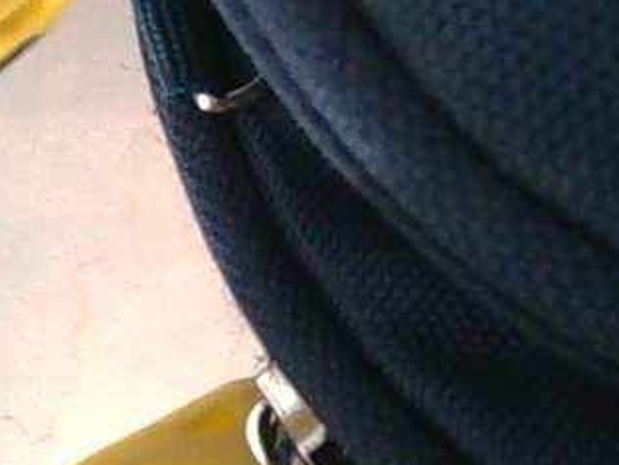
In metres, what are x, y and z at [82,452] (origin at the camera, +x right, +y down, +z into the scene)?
(-0.067, 0.064, 0.233)

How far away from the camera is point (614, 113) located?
0.058 m

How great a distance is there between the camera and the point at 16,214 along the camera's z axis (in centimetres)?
23.8

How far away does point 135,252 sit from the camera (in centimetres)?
21.5

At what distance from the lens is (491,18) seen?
0.061 metres

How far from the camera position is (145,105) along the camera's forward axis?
209mm

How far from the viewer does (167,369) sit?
0.701 ft

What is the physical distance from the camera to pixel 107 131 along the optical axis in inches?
8.52

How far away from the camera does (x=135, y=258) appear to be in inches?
8.49

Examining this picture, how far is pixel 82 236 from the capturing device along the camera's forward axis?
0.740 ft

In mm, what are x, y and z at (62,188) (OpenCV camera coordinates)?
(-73, -13, 228)

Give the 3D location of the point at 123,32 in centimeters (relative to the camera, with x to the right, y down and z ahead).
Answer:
(-5.2, -5.6, 21.0)
